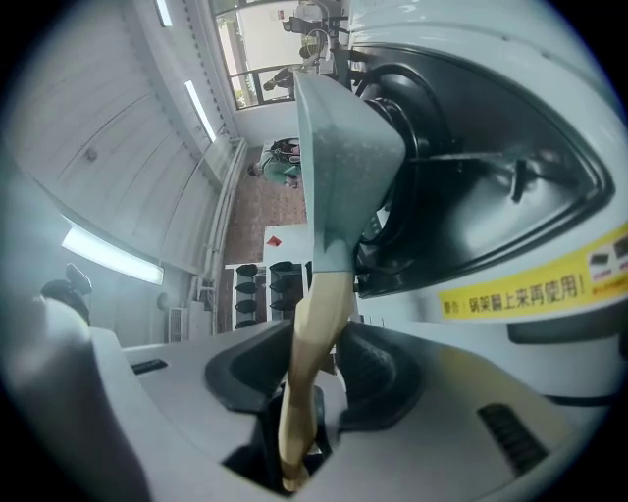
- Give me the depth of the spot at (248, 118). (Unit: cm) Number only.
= 281.0
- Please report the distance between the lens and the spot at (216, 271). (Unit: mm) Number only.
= 2101
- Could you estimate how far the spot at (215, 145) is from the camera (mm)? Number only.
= 2549
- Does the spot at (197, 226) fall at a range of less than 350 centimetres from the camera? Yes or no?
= Yes.
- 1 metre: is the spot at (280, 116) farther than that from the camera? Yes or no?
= Yes.
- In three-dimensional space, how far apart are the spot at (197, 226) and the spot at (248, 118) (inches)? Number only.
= 117.2
